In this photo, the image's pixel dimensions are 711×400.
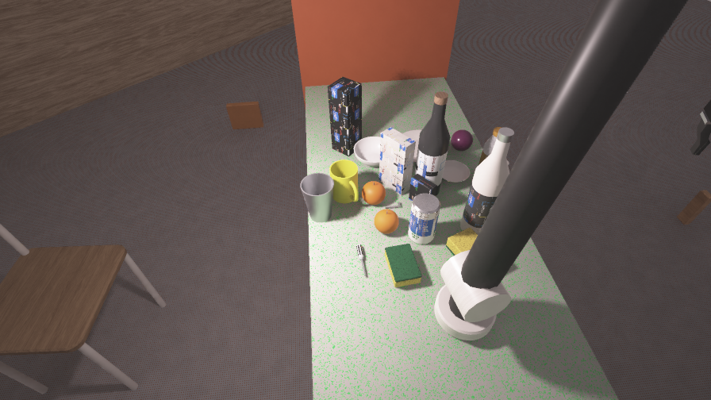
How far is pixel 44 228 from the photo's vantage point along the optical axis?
2.228 meters

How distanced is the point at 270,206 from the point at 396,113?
1.223 metres

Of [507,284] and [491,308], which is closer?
[491,308]

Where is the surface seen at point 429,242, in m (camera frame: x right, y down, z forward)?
(0.186, 0.106, 0.946)

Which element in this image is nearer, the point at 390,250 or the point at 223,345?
the point at 390,250

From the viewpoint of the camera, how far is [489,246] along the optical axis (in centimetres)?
61.9

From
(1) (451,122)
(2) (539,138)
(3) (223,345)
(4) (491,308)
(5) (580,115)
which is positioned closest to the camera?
(5) (580,115)

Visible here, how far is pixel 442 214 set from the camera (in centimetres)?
101.5

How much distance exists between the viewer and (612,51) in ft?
1.269

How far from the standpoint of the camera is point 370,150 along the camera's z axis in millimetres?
1197

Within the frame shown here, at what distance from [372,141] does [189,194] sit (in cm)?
165.0

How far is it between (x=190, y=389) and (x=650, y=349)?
2010mm

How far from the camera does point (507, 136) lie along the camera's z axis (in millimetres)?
758

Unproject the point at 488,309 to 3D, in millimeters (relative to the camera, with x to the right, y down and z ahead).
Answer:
(249, 206, 707)

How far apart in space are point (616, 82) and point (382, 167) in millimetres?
690

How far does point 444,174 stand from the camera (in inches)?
44.08

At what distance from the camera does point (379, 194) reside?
3.294 feet

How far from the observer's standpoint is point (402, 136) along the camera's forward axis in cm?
97.3

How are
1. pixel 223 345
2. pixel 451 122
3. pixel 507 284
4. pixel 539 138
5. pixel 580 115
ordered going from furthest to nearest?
pixel 223 345, pixel 451 122, pixel 507 284, pixel 539 138, pixel 580 115

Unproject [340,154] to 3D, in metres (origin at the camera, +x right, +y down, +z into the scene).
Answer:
(-0.049, -0.145, 1.198)

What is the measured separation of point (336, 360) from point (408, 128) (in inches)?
31.84

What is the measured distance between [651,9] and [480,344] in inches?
24.82

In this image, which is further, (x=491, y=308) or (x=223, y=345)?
(x=223, y=345)
